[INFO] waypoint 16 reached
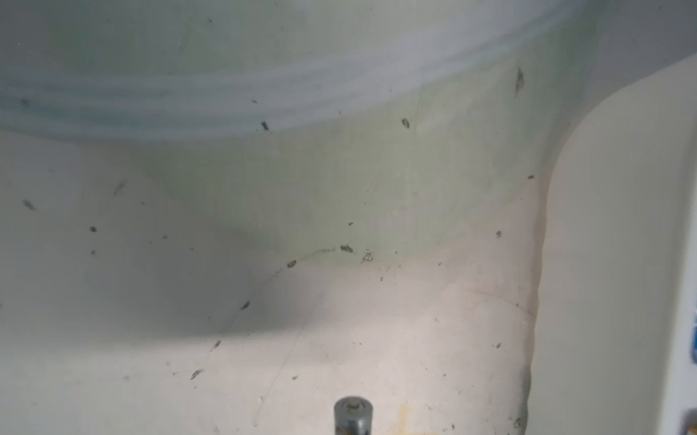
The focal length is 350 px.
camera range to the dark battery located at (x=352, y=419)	80 millimeters
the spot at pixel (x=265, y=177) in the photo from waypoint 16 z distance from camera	126 millimeters
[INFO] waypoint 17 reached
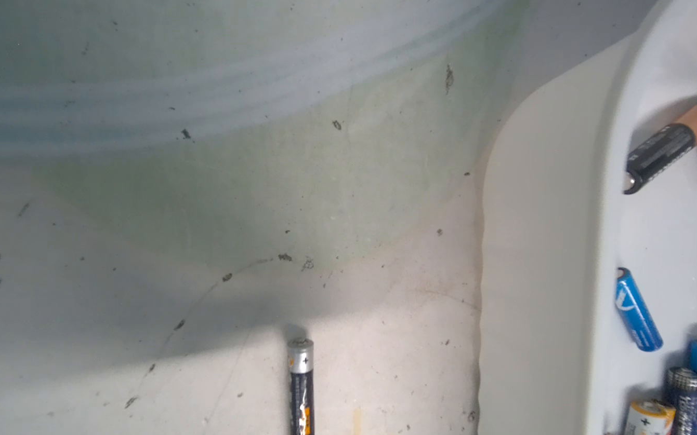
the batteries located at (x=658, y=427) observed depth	156 millimeters
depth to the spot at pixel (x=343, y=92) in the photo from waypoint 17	129 millimeters
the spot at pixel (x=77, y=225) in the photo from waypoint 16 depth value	118 millimeters
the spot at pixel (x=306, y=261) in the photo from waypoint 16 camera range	129 millimeters
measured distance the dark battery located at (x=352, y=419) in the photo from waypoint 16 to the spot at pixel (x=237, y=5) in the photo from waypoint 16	122 millimeters
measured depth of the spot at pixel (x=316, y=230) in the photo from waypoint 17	129 millimeters
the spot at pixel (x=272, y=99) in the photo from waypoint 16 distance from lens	125 millimeters
